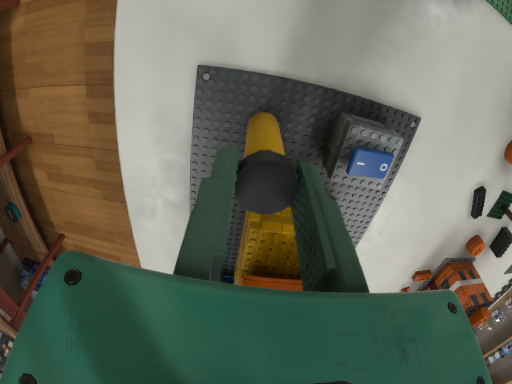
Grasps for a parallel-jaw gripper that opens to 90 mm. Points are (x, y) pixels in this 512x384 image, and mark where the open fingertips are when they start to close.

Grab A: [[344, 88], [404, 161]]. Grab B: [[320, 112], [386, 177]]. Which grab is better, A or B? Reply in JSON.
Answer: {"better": "B", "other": "slips"}

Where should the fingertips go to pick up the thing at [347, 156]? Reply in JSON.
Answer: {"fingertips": [[345, 189], [370, 100]]}

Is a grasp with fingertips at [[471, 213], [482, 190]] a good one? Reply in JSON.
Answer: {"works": false, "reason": "too_narrow"}

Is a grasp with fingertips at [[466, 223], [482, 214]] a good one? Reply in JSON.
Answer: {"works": false, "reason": "misses"}

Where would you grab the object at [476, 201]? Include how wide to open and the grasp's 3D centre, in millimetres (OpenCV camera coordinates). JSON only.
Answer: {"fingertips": [[466, 207], [486, 197]], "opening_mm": 37, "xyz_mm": [289, 14, 234]}

